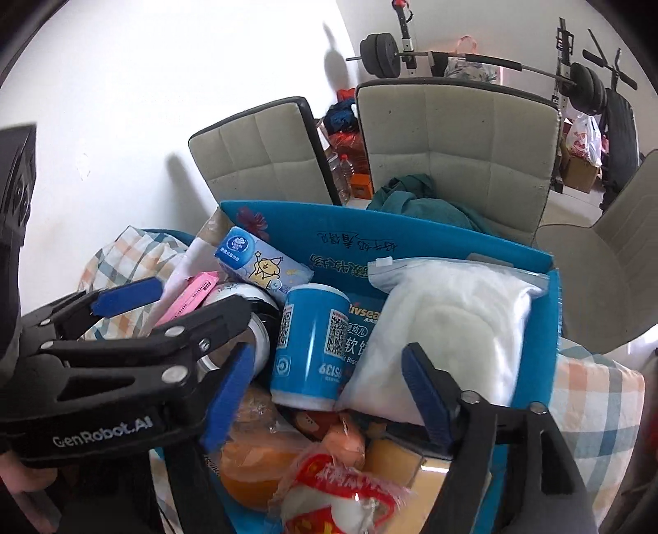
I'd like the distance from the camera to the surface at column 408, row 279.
Close to 13.7 centimetres.

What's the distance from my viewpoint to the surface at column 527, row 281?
Somewhere near 12.2 centimetres.

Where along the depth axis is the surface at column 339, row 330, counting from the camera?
16.6 centimetres or so.

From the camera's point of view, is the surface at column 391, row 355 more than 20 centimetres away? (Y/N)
N.

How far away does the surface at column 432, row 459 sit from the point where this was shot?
Around 8.8 centimetres.

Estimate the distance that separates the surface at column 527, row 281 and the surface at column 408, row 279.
About 8.1 centimetres apart.

